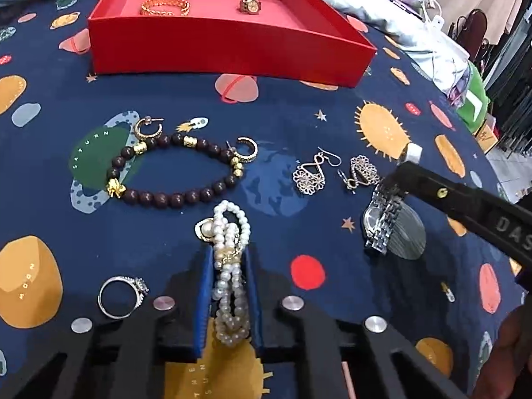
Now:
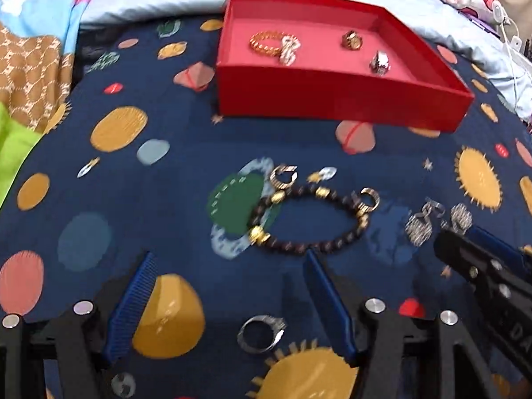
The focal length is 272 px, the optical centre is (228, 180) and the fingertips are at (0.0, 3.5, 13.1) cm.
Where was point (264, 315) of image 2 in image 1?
[124, 275]
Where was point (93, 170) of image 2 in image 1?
out of view
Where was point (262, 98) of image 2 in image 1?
[134, 52]
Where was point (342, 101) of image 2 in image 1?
[223, 52]
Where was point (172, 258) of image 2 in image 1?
[31, 218]
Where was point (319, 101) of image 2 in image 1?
[197, 54]
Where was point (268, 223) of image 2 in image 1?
[129, 174]
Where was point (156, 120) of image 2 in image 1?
[33, 85]
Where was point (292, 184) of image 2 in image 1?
[158, 135]
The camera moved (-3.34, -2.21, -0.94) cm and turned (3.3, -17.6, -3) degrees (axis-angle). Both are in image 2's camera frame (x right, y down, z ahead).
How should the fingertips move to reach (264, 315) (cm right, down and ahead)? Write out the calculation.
Match in image 1: (124, 275)
Lens distortion: too large to triangulate
Estimated depth ≈ 13.1 cm
Right of the camera ≈ 2.0 cm
Down from the camera ≈ 7.1 cm
Offset = (right, down, depth) - fingertips = (2.0, 7.1, 13.1) - (0.0, 3.5, 13.1) = (2.0, 3.6, 0.0) cm
Between the fingers? no
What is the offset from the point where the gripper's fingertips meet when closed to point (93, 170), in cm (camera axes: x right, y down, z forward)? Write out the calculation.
Match in image 1: out of view, so can't triangulate
Estimated depth ≈ 19.4 cm
Right of the camera ≈ -10.5 cm
Down from the camera ≈ -0.8 cm
Offset = (right, down, depth) - fingertips = (-10.5, -0.8, 19.4) - (0.0, 3.5, 13.1) = (-10.5, -4.3, 6.3) cm
Between the fingers? no
